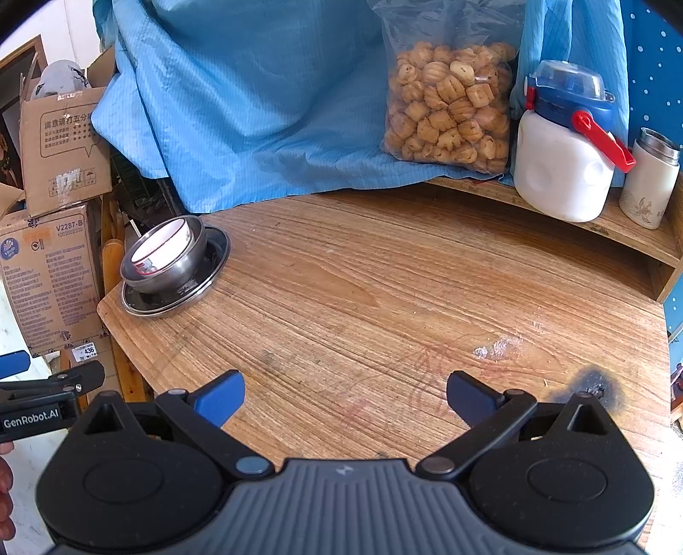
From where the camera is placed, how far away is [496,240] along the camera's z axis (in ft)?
1.157

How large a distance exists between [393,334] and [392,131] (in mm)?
244

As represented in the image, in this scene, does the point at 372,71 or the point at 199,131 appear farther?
the point at 199,131

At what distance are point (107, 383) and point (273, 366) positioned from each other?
0.590m

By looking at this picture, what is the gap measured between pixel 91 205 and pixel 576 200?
2.267 feet

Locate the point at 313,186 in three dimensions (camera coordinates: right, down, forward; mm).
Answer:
(-52, -170, 467)

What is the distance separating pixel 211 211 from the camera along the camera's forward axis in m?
0.488

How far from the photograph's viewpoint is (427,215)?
0.403 m

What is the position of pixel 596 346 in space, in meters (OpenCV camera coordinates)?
(0.238, 0.048, 0.232)

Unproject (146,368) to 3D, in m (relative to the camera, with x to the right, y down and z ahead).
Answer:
(-0.217, 0.077, 0.289)

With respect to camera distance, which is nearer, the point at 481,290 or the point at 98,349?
the point at 481,290

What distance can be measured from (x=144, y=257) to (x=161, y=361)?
11.5 centimetres

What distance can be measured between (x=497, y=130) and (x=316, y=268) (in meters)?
0.258

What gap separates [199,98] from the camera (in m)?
0.375

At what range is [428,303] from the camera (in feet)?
0.986

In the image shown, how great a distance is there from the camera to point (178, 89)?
353 millimetres

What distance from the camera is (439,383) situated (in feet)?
0.796

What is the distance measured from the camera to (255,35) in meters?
0.308

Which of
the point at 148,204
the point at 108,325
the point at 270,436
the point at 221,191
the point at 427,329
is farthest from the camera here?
the point at 148,204

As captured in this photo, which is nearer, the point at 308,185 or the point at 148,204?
the point at 308,185

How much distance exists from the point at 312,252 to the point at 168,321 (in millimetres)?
192

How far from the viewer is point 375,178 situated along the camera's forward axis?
0.384 m

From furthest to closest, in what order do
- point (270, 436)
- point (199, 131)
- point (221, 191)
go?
point (221, 191) > point (199, 131) > point (270, 436)
